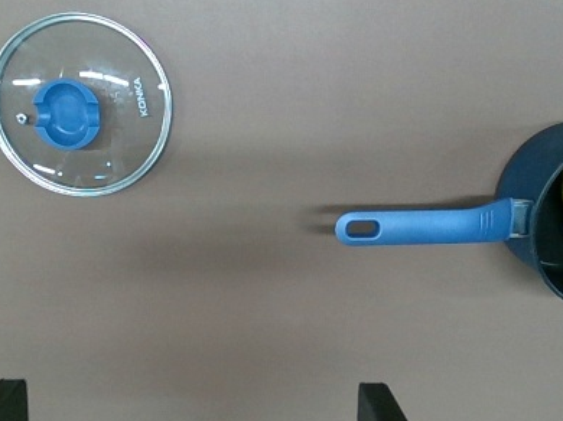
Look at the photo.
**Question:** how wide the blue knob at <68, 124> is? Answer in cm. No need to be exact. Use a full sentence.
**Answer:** The breadth of the blue knob at <68, 124> is about 5 cm.

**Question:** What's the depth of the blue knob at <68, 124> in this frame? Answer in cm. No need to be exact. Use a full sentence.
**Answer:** In camera coordinates, the blue knob at <68, 124> has a depth of 48 cm.

